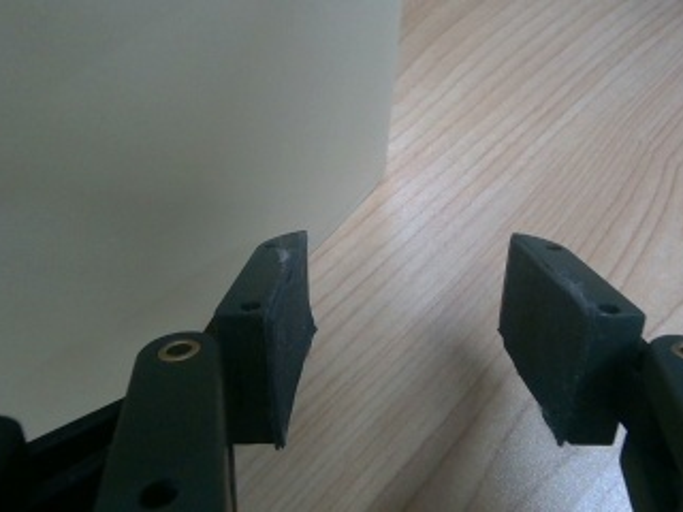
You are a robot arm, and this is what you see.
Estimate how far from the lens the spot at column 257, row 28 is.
0.074 m.
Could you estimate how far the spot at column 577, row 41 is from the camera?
0.181 m.
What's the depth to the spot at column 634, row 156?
0.146 m.
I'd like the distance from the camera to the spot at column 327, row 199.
0.124 m.
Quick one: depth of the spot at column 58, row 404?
0.078 m.
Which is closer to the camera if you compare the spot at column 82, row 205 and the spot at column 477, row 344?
The spot at column 82, row 205.
